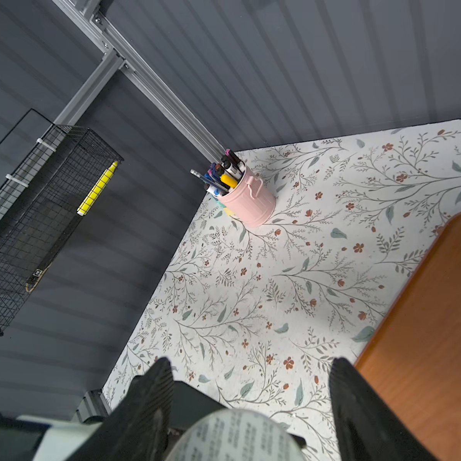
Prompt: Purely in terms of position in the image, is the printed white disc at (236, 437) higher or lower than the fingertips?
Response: Lower

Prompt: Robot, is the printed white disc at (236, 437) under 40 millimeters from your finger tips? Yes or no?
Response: Yes

